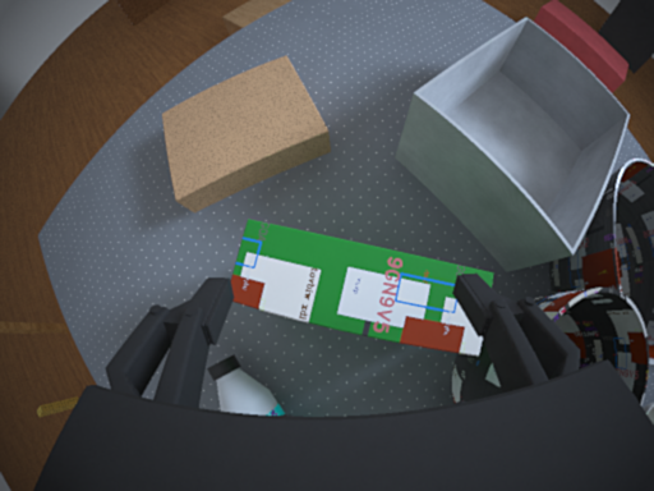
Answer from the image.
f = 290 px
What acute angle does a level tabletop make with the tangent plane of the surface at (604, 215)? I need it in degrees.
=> 86 degrees
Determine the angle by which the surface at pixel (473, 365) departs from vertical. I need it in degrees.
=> 6 degrees
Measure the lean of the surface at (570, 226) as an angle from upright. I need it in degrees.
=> 0 degrees
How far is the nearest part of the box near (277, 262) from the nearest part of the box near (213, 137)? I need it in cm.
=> 8.3cm
